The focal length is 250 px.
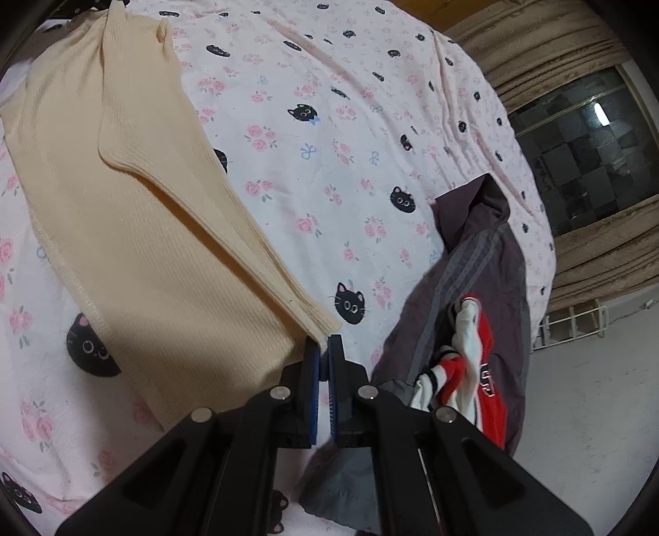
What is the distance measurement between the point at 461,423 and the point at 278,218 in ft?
0.502

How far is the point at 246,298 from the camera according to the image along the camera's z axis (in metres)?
0.118

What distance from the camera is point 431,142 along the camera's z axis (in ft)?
1.359

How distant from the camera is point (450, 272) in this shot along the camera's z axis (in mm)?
230

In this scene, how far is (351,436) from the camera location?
0.220 feet

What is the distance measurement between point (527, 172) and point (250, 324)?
0.835 metres

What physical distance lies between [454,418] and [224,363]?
3.97 inches

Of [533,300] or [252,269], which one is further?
[533,300]

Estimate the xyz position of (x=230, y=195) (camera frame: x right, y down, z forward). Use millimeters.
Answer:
(-56, -50, 143)

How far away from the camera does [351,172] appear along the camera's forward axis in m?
0.228

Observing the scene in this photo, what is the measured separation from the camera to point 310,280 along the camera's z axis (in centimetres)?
16.4

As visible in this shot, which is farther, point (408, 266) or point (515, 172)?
point (515, 172)

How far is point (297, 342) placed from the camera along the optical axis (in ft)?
0.414

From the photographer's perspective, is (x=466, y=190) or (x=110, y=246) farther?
(x=466, y=190)

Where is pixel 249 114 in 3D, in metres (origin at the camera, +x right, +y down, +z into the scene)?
(-0.063, -0.138, 0.177)

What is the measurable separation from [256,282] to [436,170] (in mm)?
389

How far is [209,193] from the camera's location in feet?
0.435

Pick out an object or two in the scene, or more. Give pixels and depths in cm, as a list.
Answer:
- grey striped garment (486, 264): 25.0 cm
